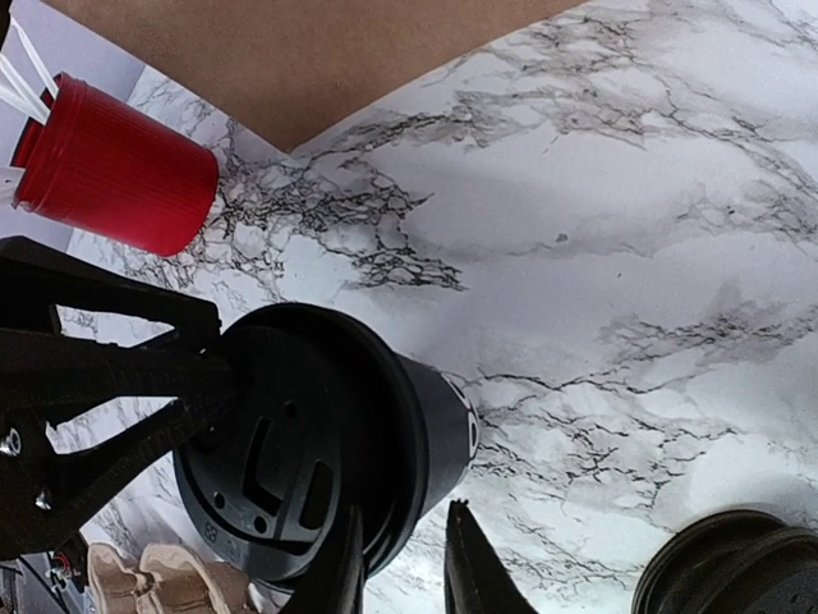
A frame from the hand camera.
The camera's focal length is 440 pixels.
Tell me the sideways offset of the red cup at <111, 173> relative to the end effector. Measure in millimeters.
199 millimeters left
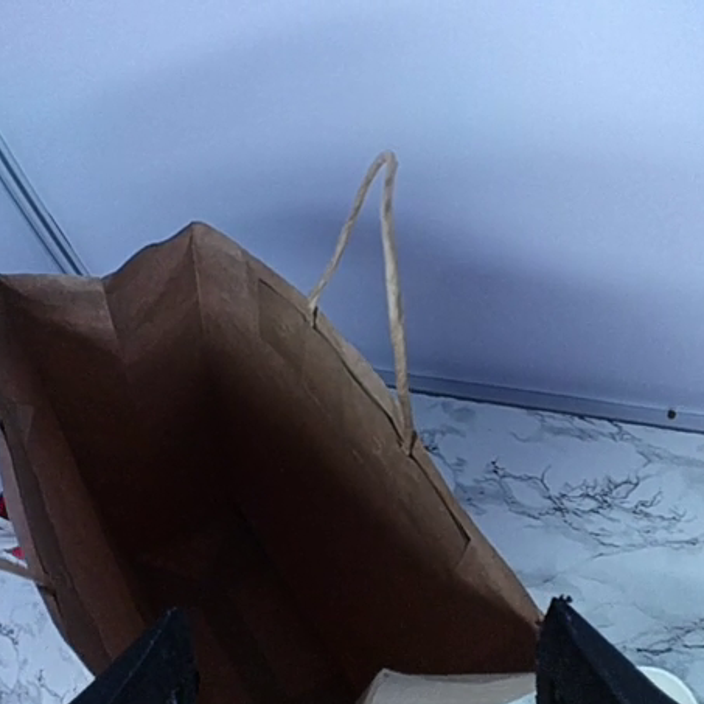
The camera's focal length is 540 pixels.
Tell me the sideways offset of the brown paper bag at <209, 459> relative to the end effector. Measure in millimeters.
108 millimeters left
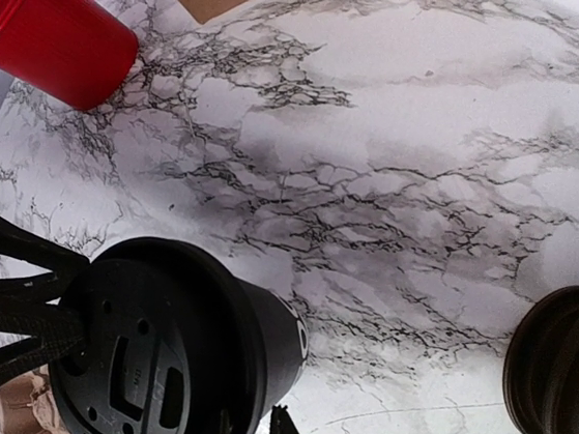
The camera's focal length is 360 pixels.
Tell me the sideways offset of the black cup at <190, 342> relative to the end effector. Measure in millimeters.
16 millimeters left
